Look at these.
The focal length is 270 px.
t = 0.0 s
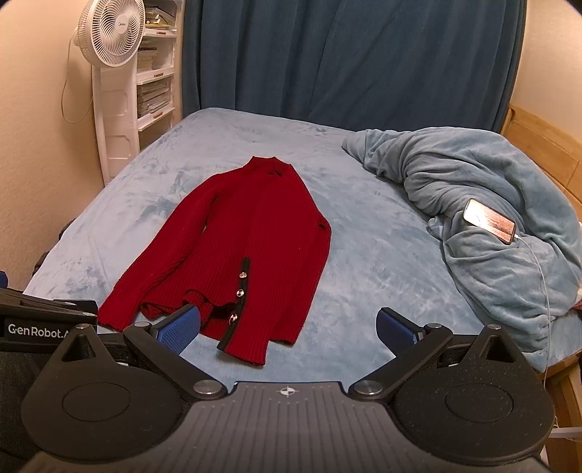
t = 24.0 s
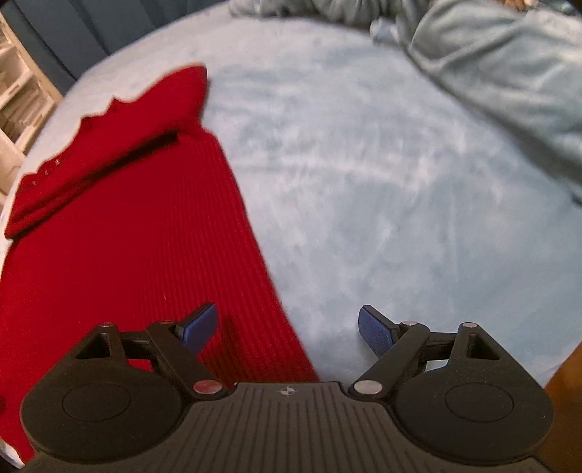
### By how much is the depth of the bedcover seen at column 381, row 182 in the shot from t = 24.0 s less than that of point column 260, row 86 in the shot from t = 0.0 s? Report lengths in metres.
1.105 metres

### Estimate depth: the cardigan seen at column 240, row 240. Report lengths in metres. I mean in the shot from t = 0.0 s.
about 0.565 metres

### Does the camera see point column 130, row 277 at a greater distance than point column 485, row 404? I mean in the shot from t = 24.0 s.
yes

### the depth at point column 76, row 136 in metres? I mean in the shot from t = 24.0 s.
about 0.383 metres

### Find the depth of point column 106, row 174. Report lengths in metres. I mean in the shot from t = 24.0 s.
about 0.303 metres

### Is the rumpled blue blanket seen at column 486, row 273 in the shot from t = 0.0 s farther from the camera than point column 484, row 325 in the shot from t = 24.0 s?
yes

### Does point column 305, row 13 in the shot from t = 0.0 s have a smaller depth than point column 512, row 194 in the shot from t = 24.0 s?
no

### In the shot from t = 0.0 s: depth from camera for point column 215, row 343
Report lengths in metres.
about 0.403 metres

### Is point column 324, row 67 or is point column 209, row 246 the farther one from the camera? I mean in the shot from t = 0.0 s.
point column 324, row 67

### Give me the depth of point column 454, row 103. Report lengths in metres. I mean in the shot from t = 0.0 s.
about 1.267 metres

